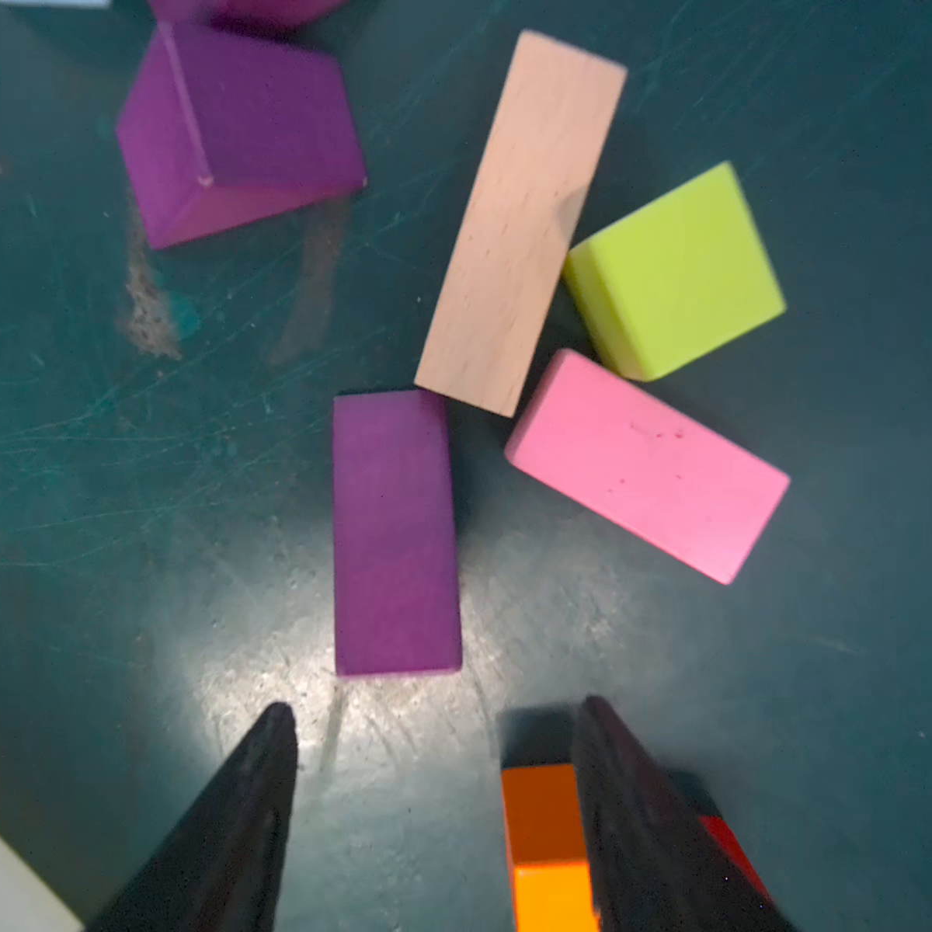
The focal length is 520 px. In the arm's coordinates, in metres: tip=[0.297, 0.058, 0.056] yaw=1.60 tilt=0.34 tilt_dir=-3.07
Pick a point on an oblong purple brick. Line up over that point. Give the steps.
Oblong purple brick: pixel (390, 441)
Spot straight below the gripper: (428, 674)
Offset right in the picture ≈ -0.009 m
Offset up in the picture ≈ 0.047 m
Picture right, in the arm's axes = (cos(yaw), sin(yaw)) = (cos(1.60), sin(1.60)) = (-0.029, 1.000)
Picture up, in the arm's axes = (-sin(yaw), cos(yaw)) = (-1.000, -0.029)
Move = offset right × picture right + offset up × picture up = -0.009 × (-0.029, 1.000) + 0.047 × (-1.000, -0.029) = (-0.047, -0.010) m
New position = tip + move = (0.297, 0.058) + (-0.047, -0.010) = (0.250, 0.048) m
Length of the move = √((-0.047)² + (-0.010)²) = 0.048 m
Already lined up (within 0.02 m)? 0.048 ≥ 0.02, so no
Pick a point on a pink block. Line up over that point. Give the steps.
Pink block: pixel (597, 441)
Spot straight below the gripper: (428, 674)
Offset right in the picture ≈ 0.039 m
Offset up in the picture ≈ 0.048 m
Picture right, in the arm's axes = (cos(yaw), sin(yaw)) = (cos(1.60), sin(1.60)) = (-0.029, 1.000)
Picture up, in the arm's axes = (-sin(yaw), cos(yaw)) = (-1.000, -0.029)
Move = offset right × picture right + offset up × picture up = 0.039 × (-0.029, 1.000) + 0.048 × (-1.000, -0.029) = (-0.049, 0.038) m
New position = tip + move = (0.297, 0.058) + (-0.049, 0.038) = (0.248, 0.096) m
Length of the move = √((-0.049)² + 0.038²) = 0.062 m
Already lined up (within 0.02 m)? 0.062 ≥ 0.02, so no
